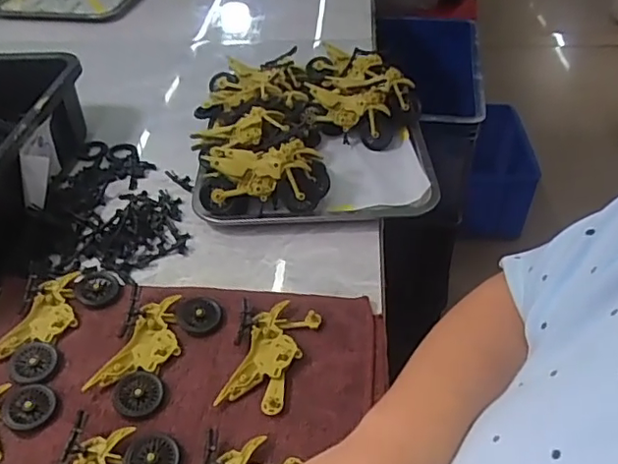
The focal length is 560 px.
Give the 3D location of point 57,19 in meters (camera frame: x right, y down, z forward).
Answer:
(-0.461, -0.390, 1.033)

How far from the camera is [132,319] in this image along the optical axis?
480 mm

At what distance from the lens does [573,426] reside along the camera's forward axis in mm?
246

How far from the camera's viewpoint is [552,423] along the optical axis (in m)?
0.258

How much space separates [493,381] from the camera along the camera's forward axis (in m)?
0.350

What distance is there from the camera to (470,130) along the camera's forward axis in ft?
3.024

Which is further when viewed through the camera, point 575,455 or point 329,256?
point 329,256

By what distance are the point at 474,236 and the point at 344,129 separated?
43.27 inches

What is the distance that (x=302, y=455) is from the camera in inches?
15.49

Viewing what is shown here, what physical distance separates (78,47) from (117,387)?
756mm

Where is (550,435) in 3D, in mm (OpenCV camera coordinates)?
(109, 92, 254)

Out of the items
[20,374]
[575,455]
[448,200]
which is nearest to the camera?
[575,455]

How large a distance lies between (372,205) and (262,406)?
263 mm

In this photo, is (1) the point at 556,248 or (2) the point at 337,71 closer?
(1) the point at 556,248

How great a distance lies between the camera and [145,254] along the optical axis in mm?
564

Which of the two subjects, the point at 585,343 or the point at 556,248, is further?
the point at 556,248

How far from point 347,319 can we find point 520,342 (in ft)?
0.504

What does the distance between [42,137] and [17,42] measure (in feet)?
1.735

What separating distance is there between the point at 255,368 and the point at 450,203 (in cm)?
68.2

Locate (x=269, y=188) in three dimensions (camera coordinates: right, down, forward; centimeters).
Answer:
(-4.0, -4.4, 57.2)

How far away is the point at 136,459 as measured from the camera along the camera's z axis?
38.8 cm

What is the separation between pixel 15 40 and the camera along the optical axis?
3.392 feet

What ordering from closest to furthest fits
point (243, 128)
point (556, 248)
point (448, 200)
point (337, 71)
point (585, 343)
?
point (585, 343) → point (556, 248) → point (243, 128) → point (337, 71) → point (448, 200)
